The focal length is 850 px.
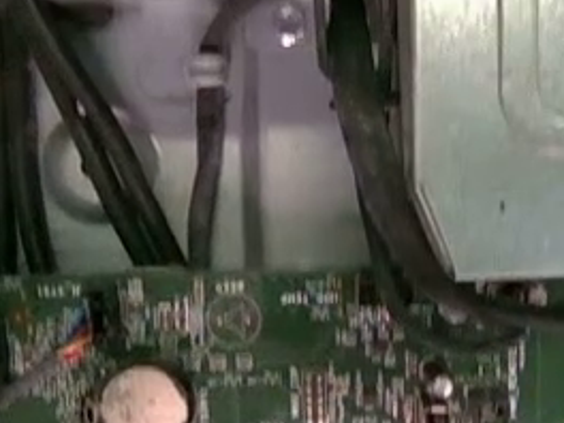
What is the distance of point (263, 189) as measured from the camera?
0.677 feet

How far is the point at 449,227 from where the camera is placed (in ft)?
0.355

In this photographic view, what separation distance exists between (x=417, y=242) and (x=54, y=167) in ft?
0.381

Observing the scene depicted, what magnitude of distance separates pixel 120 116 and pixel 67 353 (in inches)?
2.46

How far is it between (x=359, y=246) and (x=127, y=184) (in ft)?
0.187

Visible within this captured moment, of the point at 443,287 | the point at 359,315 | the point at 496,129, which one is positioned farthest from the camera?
the point at 359,315

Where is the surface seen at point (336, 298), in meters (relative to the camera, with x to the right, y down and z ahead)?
(0.013, 0.020, 0.192)

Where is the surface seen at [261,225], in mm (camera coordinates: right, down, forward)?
(-5, 4, 207)

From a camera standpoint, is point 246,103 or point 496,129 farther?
point 246,103

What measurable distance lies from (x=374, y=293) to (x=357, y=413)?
2.8cm

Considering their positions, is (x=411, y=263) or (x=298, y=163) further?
(x=298, y=163)

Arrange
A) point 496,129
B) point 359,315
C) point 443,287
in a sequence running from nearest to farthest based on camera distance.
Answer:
point 496,129 → point 443,287 → point 359,315

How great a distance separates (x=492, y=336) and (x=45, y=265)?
0.352ft

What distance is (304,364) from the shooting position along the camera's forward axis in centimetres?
19.3

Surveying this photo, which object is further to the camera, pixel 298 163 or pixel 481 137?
pixel 298 163

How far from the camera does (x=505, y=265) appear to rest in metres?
0.108

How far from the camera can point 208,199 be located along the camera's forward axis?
0.676ft

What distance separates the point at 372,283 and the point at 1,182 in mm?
93

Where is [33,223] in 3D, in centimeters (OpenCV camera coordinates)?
(-6.0, 0.3, 21.0)

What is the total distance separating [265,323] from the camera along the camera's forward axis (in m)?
0.193

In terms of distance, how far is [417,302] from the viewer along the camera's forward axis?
0.609ft

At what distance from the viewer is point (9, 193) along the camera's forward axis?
0.692 ft

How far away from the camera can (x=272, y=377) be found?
0.637ft
